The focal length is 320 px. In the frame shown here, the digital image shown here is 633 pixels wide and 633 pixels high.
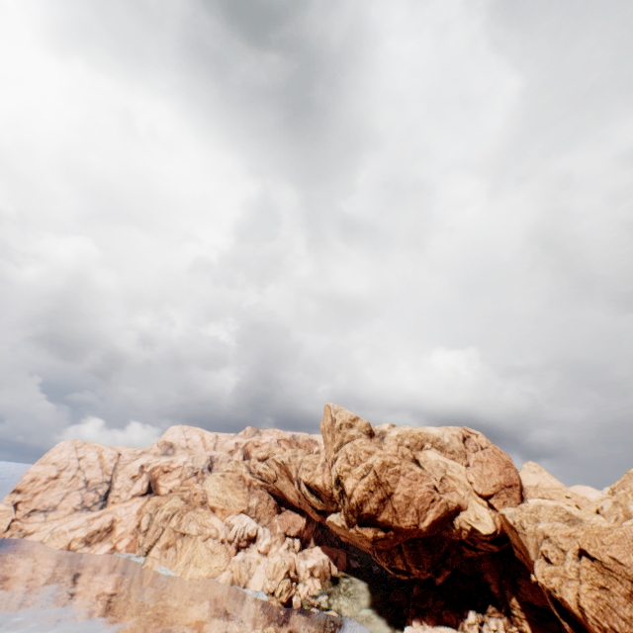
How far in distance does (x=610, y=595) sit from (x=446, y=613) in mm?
41328

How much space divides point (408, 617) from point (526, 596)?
79.5 ft

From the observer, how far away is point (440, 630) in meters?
62.8

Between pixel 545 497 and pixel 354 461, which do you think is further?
pixel 545 497

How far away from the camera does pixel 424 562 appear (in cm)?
6412

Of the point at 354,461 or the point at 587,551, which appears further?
the point at 354,461

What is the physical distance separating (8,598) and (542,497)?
112 metres

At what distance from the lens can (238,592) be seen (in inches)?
2975

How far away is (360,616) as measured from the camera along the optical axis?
70.5 metres

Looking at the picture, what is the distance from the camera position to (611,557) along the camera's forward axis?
3794 cm

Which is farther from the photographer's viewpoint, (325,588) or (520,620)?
(325,588)

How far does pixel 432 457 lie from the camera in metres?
72.4

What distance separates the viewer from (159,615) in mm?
59875

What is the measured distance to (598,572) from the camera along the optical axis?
125 ft

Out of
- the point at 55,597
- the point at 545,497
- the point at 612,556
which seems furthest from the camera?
the point at 545,497

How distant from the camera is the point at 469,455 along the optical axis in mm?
75562

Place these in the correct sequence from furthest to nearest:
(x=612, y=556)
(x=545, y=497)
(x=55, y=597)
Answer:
(x=545, y=497) > (x=55, y=597) > (x=612, y=556)

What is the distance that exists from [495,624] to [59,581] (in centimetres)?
9157

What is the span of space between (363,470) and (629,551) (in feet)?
128

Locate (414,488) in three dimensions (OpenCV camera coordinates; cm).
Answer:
(1925, 3356, 6191)

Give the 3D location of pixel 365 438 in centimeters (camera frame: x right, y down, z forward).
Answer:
(1150, 2870, 7438)

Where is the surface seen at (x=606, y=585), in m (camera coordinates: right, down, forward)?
(34.08, 31.52, 37.16)

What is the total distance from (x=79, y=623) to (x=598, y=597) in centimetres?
7722
